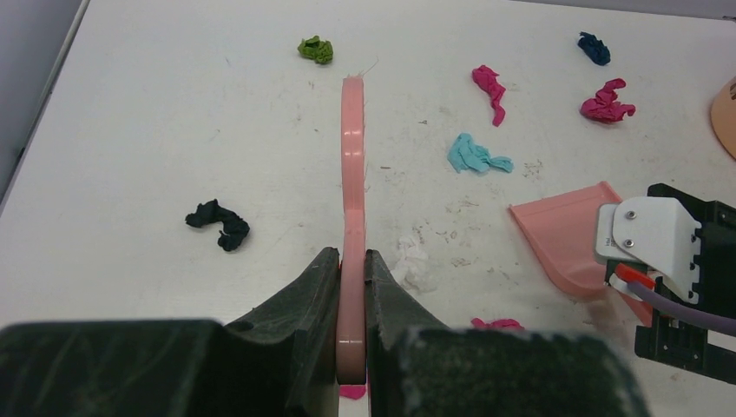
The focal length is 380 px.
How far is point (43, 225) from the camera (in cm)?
37.0
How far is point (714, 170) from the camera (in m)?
0.521
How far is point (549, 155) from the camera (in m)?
0.495
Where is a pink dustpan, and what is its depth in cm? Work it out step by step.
Position in the image: (555, 219)
Endpoints: (562, 195), (590, 297)
Size in pixels = √((590 − 562)² + (297 − 195)²) = 106 px
True size ≈ 12.8 cm
Depth = focal length × true size / size in pixels = 380 × 12.8 / 106 = 45.9 cm
